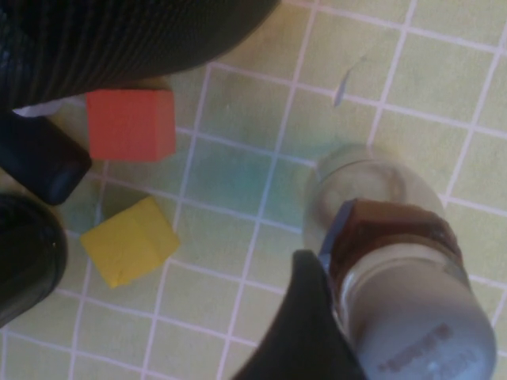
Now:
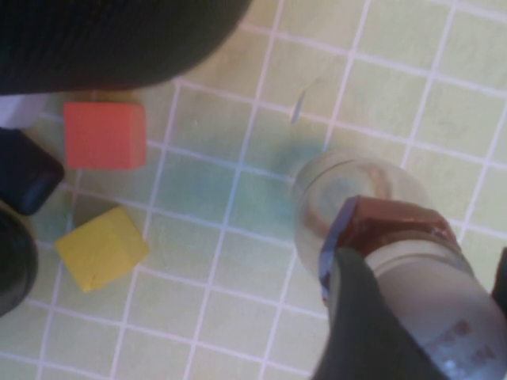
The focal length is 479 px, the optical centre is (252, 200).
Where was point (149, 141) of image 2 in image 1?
[178, 128]
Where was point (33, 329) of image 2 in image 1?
[66, 319]
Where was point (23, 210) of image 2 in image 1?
[50, 200]
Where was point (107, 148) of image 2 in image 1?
[132, 138]
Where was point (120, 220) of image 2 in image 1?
[148, 214]
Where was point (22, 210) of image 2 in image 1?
[49, 200]
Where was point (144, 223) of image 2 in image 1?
[175, 214]
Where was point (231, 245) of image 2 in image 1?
[266, 238]
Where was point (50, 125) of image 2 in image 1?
[75, 111]
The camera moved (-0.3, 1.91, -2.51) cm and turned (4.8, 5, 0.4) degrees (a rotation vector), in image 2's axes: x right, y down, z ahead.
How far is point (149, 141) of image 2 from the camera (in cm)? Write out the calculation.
Same point in image 1: (178, 128)
Lens distortion: small
Corrected for the turn = (178, 128) rotated by (-4.8, -5, -0.4) degrees = (135, 168)
Disparity in y = 168 - 141 = 27 px
Pixels from centre = 168 - 200 = -32 px
Depth = (focal length * move down - pixels from centre * move ahead) / disparity = (479 * 1.91 - (-32) * (-2.51)) / 27 = (914.89 - 80.32) / 27 = 834.57 / 27 = 30.9 cm
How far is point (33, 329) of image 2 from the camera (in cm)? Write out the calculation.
Same point in image 1: (66, 319)
Lens distortion: small
Corrected for the turn = (66, 319) rotated by (-4.8, -5, -0.4) degrees = (12, 370)
Disparity in y = 370 - 329 = 41 px
Pixels from centre = 370 - 200 = 170 px
Depth = (focal length * move down - pixels from centre * move ahead) / disparity = (479 * 1.91 - 170 * (-2.51)) / 41 = (914.89 - (-426.7)) / 41 = 1341.59 / 41 = 32.7 cm
